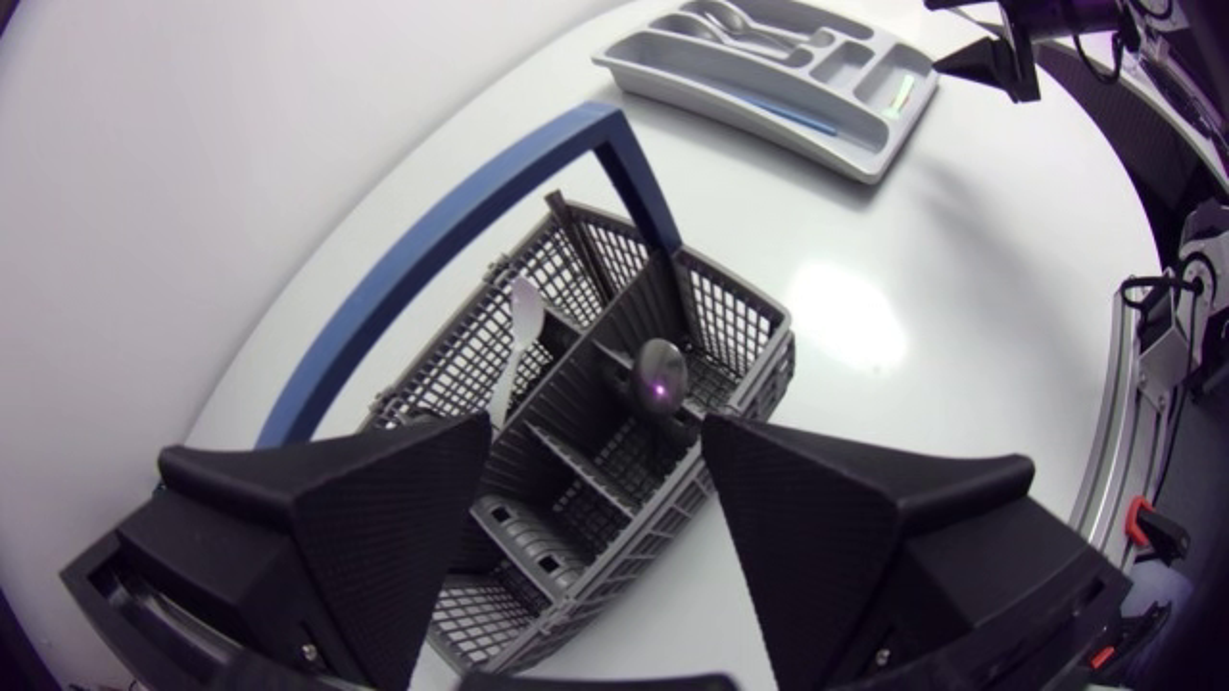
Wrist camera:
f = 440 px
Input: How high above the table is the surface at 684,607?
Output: It's 0.0 cm up.
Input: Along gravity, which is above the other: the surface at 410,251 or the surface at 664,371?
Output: It's the surface at 410,251.
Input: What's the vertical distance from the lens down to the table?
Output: It's 28.7 cm up.
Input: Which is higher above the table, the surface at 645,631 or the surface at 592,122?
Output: It's the surface at 592,122.
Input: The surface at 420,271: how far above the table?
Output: It's 21.4 cm up.
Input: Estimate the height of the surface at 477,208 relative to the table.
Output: Its height is 21.5 cm.
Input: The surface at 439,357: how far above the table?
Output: Its height is 11.0 cm.
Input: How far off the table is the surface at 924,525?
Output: Its height is 22.8 cm.
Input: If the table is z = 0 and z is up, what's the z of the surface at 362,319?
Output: Its height is 21.7 cm.
